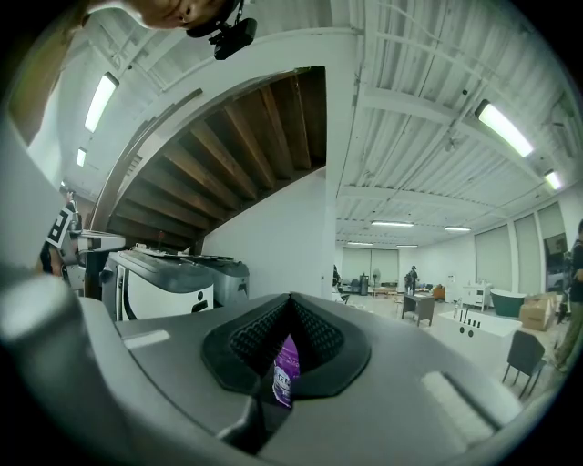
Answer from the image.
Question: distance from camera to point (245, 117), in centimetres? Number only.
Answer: 91.0

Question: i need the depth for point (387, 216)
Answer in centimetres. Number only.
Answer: 322.5

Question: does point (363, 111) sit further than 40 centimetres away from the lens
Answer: yes

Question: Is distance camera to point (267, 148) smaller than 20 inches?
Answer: no

